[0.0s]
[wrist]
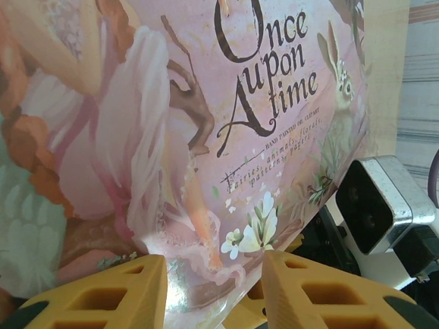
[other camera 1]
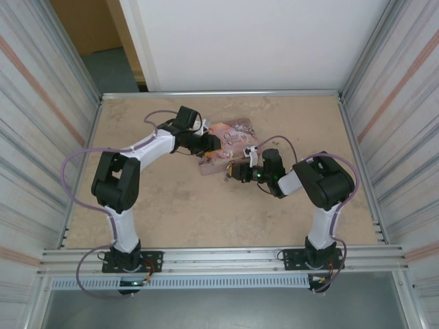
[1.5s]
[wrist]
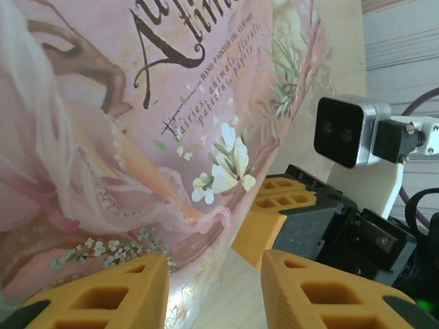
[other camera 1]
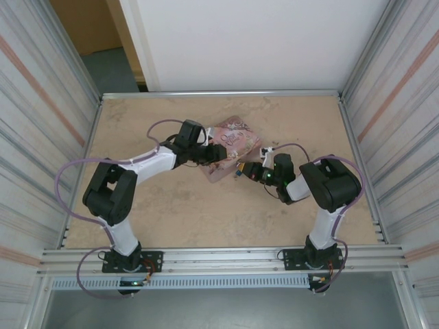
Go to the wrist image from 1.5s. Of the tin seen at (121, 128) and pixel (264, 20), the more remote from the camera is pixel (264, 20).
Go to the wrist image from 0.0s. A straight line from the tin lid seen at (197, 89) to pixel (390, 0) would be 0.47 meters long.
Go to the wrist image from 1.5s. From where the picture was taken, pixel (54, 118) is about 0.08 meters away.
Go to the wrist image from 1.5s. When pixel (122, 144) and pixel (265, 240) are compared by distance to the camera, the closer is pixel (122, 144).
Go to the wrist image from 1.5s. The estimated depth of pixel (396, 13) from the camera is 0.53 meters.
